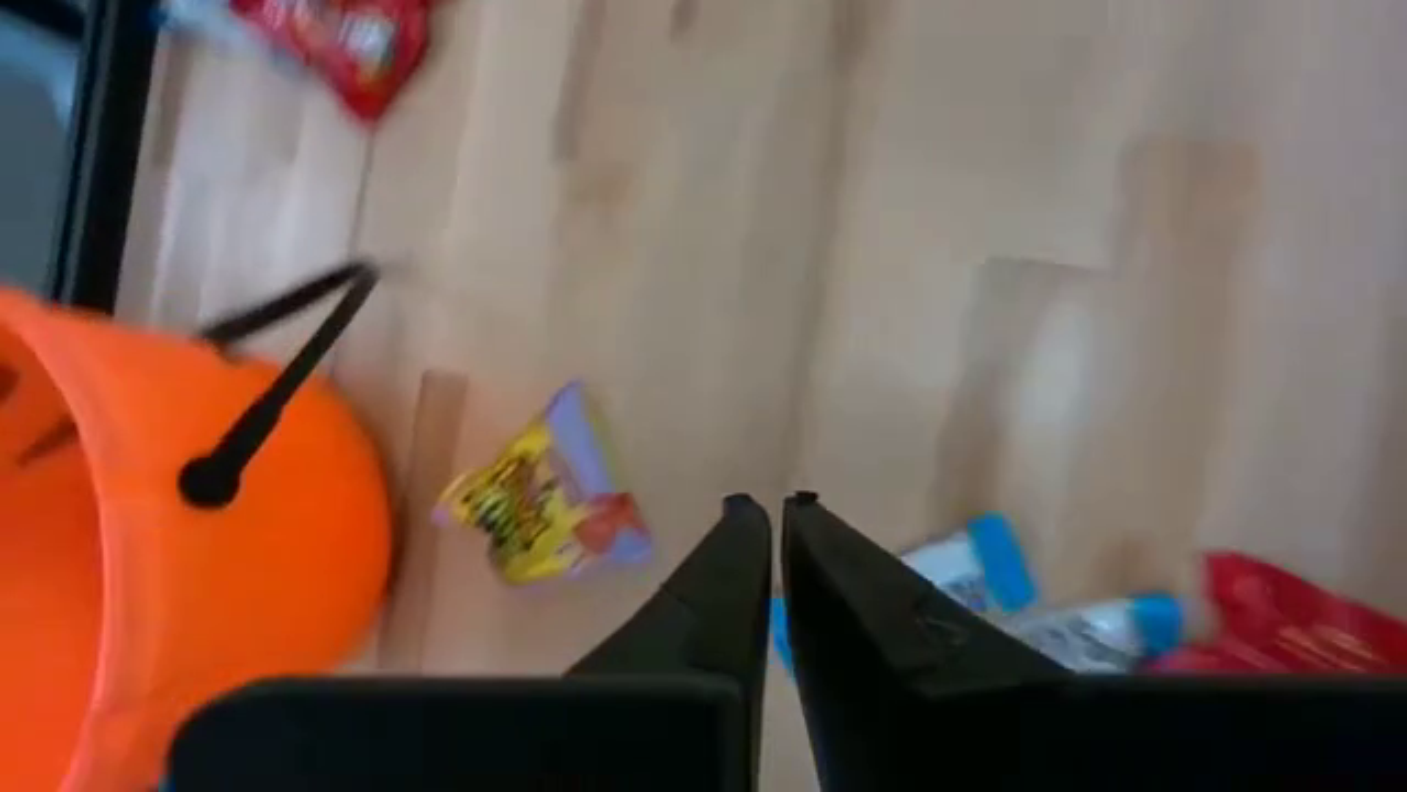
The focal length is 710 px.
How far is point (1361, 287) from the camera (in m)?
0.229
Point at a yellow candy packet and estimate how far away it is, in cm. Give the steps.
Location: (550, 504)
Edges: (473, 527), (615, 468)
Size in pixels = √((615 − 473)² + (527 − 468)²) = 154 px
Real size ≈ 5.8 cm
Distance = focal length × real size ÷ size in pixels = 710 × 5.8 ÷ 154 = 26.7 cm
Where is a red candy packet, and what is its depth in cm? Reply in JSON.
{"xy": [1298, 630], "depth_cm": 22.4}
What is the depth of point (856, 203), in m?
0.269
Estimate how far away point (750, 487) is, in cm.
27.7
